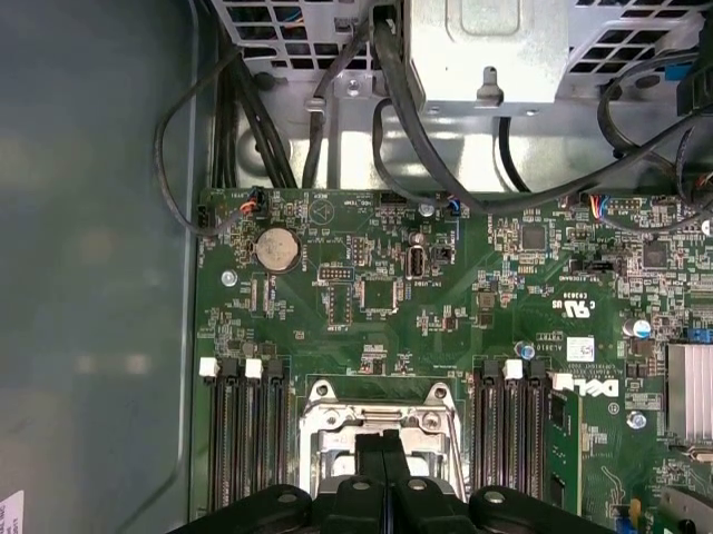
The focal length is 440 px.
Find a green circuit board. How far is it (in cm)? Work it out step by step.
Position in the image: (394, 299)
Edge pixels: (195, 341), (665, 369)
Size in the image = sqrt((665 - 195)^2 + (369 - 341)^2) = 471 px
True size ≈ 22.5 cm
Depth = focal length * true size / size in the image = 440 * 22.5 / 471 = 21.0 cm
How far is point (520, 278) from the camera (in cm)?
21.1
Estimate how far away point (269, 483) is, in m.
0.207
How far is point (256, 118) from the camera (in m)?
0.225
